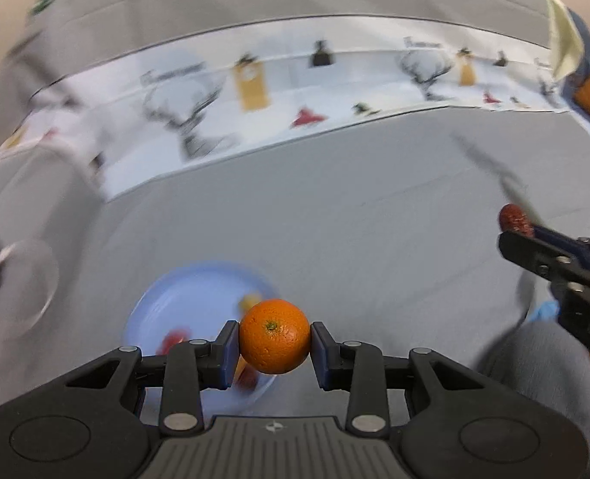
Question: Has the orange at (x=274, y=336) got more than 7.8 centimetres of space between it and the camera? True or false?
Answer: true

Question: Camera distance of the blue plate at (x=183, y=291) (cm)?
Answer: 39.5

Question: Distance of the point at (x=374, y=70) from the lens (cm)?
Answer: 68.8

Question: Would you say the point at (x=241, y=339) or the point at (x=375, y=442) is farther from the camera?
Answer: point at (x=241, y=339)

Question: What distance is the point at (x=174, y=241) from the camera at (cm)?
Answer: 46.5

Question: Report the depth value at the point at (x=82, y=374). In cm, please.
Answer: 7.0

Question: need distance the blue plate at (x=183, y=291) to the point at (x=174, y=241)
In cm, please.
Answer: 10.3

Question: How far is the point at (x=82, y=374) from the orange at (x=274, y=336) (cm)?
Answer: 8.1

